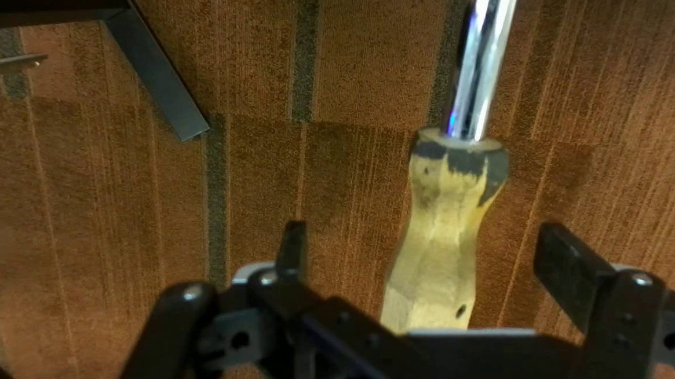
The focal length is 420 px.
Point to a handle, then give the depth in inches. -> (438,234), 5.6 inches
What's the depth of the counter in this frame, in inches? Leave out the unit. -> Not found
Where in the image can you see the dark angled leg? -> (157,77)
